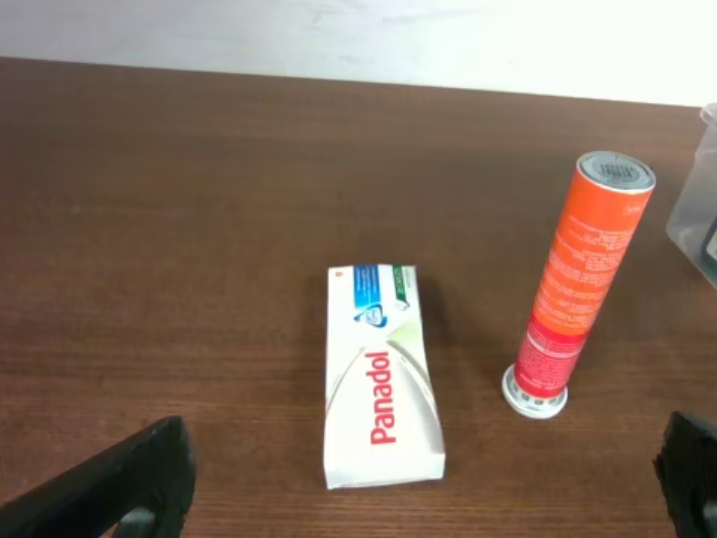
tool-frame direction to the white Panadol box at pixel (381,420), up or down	down
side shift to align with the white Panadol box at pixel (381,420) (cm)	left 2.1
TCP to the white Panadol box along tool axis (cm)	9.0
